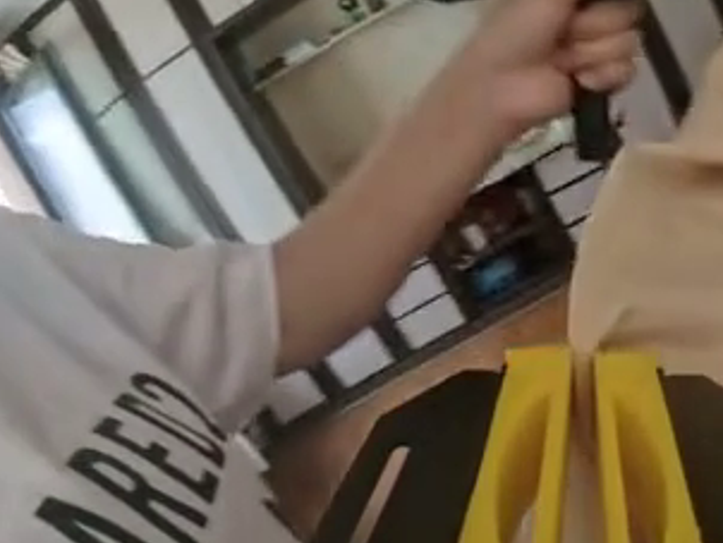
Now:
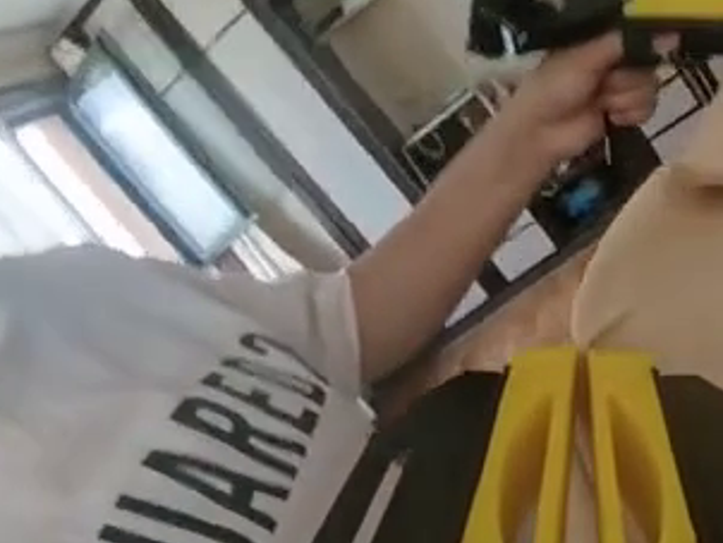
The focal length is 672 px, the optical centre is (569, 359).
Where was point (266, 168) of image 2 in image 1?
[189, 208]
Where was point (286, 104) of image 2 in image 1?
[215, 146]
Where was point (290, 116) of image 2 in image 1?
[218, 159]
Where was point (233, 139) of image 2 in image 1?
[158, 174]
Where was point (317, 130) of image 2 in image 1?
[242, 177]
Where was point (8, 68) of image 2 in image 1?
out of view
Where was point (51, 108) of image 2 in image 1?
out of view
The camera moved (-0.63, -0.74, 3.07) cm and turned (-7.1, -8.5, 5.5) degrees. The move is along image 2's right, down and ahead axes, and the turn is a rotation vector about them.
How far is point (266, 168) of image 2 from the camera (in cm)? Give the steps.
Same point in image 1: (189, 208)
Lens distortion: too large to triangulate
Estimated depth ≈ 407.1 cm
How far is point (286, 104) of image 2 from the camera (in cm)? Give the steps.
Same point in image 1: (215, 146)
Lens distortion: too large to triangulate
Estimated depth ≈ 393.3 cm
